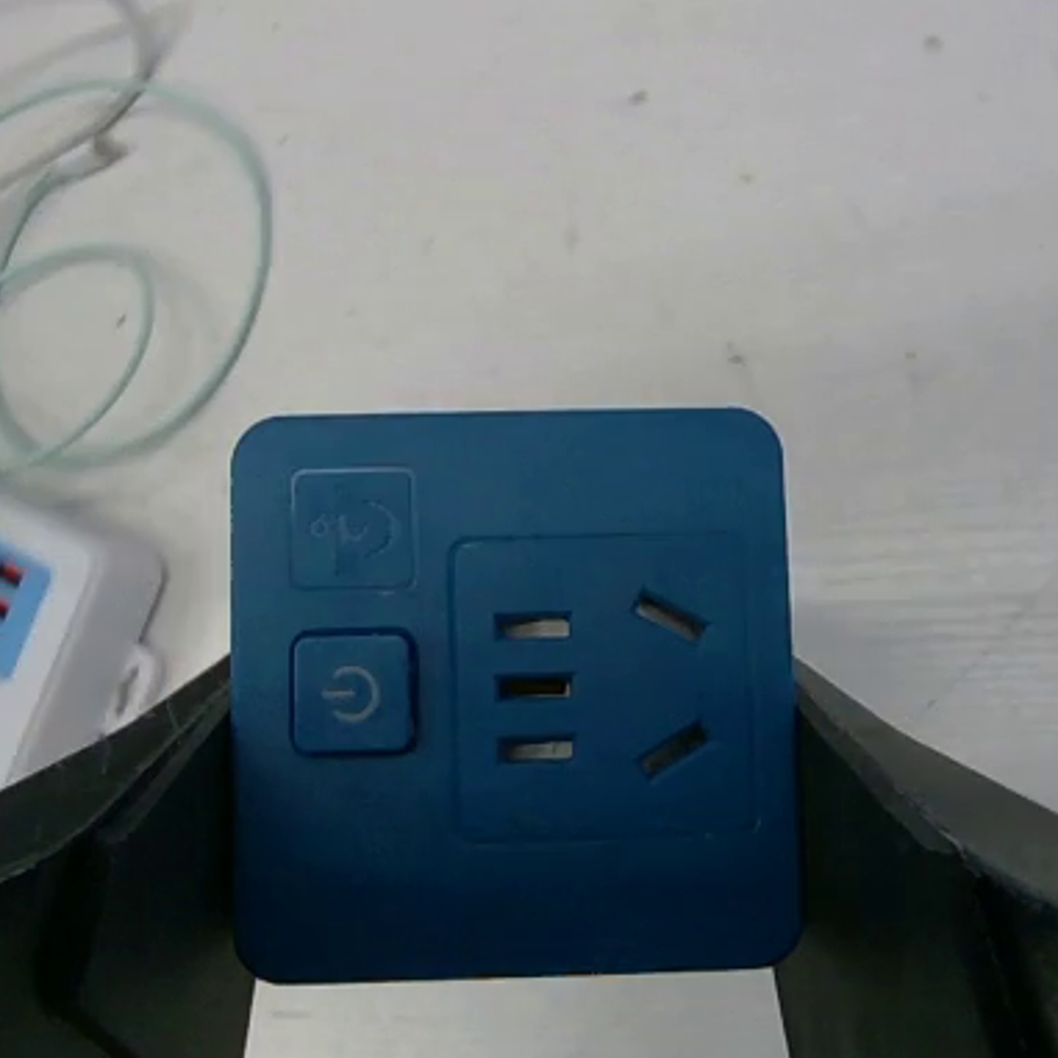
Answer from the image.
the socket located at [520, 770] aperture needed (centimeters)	6
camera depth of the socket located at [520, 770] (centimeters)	11
